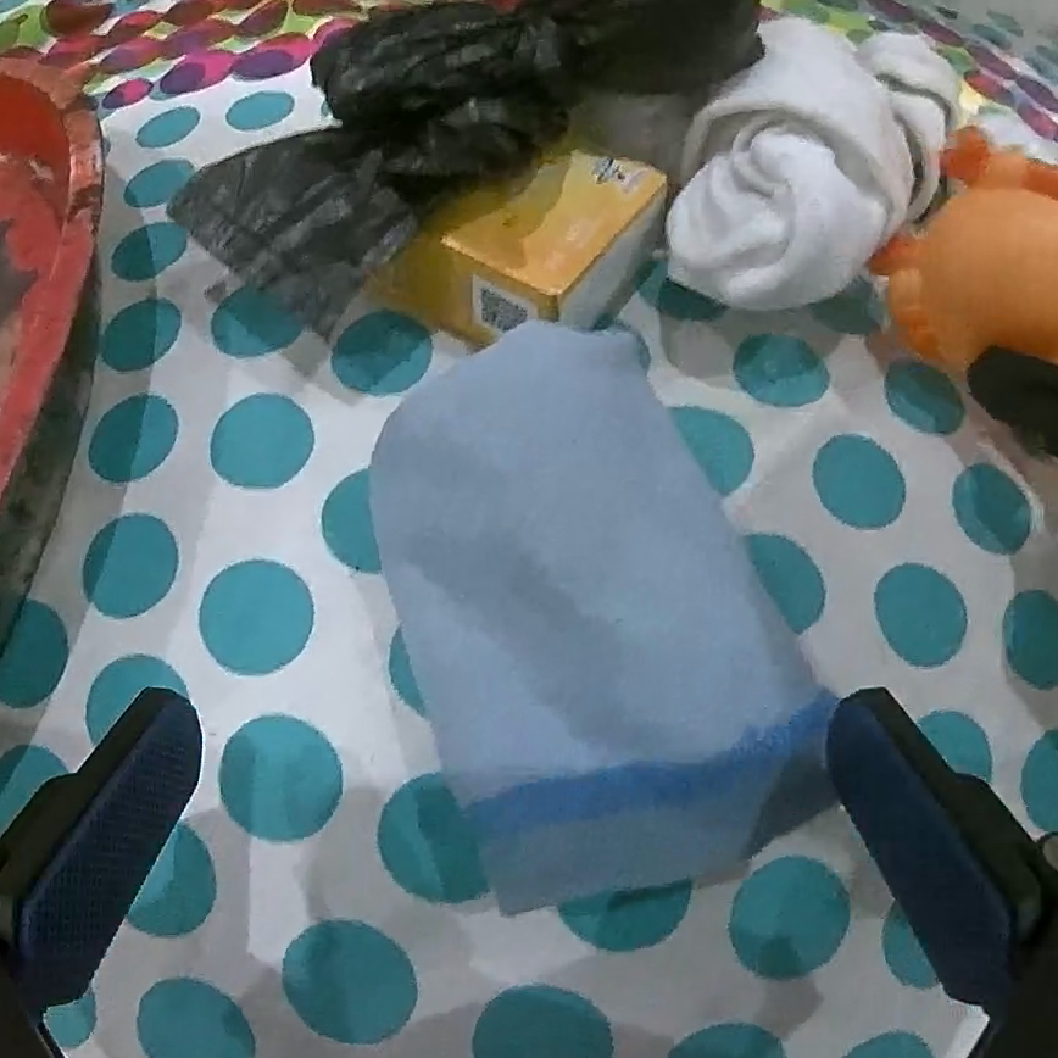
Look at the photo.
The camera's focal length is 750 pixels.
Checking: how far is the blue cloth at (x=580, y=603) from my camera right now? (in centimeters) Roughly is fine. The blue cloth at (x=580, y=603) has a depth from the camera of 11 cm.
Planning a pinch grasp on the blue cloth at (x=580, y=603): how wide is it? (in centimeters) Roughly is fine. The blue cloth at (x=580, y=603) measures 6 cm across.
